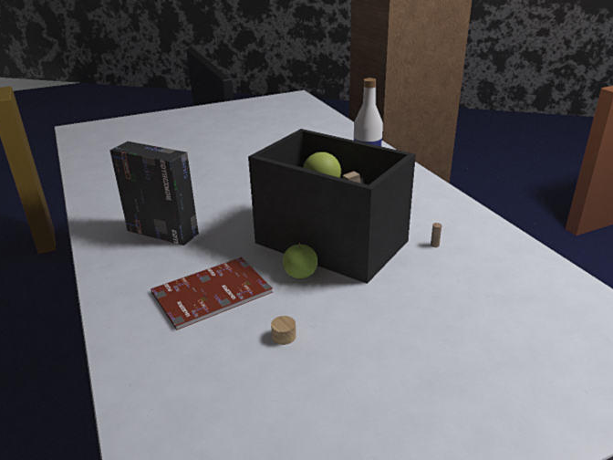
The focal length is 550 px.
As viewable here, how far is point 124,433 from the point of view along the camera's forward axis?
83.2 cm

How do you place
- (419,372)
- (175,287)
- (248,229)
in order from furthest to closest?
(248,229), (175,287), (419,372)

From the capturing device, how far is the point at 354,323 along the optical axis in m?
1.035

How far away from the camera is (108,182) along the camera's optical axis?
62.82 inches

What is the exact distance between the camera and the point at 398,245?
1232 mm

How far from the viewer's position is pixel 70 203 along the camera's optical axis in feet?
4.862

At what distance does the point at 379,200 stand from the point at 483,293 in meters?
0.287

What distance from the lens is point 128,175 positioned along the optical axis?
1255 mm

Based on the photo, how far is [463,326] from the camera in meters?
1.021

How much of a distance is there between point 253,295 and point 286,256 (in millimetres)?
107

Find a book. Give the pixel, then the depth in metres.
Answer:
[210, 292], 1.112 metres

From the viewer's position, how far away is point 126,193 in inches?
50.68

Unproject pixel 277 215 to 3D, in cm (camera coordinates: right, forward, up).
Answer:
(-6.3, 120.5, 3.1)

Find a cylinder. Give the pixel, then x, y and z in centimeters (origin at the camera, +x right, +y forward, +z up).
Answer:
[283,329], at (-4.1, 97.8, -17.9)

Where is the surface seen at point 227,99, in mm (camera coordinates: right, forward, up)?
(-344, 2400, 569)

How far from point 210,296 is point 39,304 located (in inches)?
58.16

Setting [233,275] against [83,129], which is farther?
[83,129]

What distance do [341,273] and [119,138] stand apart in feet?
3.618

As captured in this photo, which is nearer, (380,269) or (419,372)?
(419,372)

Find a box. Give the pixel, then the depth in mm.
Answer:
(155, 192), 1242 mm
